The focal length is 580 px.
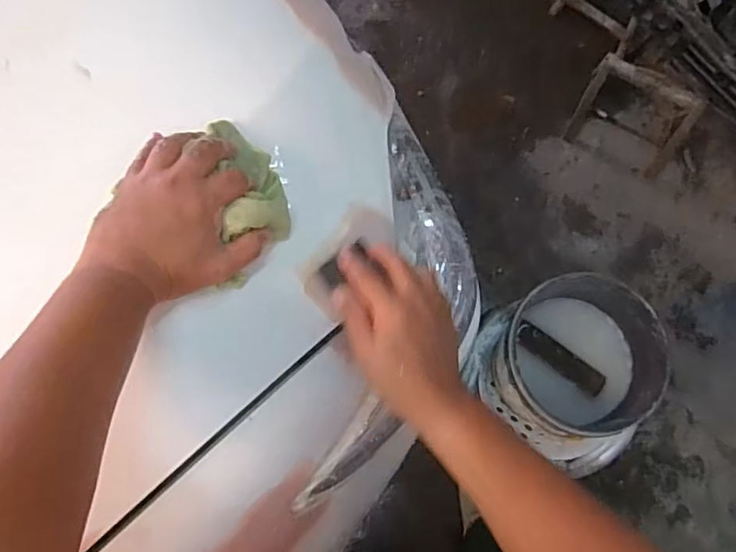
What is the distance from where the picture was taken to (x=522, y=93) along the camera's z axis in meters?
1.734

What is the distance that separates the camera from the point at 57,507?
0.291 metres

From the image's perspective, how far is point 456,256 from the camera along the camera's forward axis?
0.671 meters

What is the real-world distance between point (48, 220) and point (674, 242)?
1.576 m

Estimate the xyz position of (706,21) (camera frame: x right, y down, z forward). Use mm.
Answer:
(787, -591, 1318)

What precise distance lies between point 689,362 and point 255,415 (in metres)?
1.393

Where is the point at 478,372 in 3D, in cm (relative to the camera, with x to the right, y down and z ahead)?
(20.1, 17.4, 104.8)

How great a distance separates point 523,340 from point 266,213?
1.891 feet

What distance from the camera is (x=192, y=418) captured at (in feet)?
1.475

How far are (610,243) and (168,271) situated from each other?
142.0 cm

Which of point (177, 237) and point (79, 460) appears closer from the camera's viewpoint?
point (79, 460)

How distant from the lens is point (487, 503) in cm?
42.9

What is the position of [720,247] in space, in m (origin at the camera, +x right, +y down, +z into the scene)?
(1.000, -0.081, 1.606)

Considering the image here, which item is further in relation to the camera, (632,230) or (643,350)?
(632,230)

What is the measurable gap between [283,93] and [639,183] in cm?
135.1

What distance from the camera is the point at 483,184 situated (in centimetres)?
162.7

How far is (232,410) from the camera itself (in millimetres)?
468

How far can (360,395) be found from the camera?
0.541 metres

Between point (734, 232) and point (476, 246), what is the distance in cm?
73.4

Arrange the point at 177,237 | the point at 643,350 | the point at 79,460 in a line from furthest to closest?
the point at 643,350
the point at 177,237
the point at 79,460

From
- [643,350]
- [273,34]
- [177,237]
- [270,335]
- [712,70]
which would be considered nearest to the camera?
[177,237]

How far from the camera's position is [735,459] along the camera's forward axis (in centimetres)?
144.3
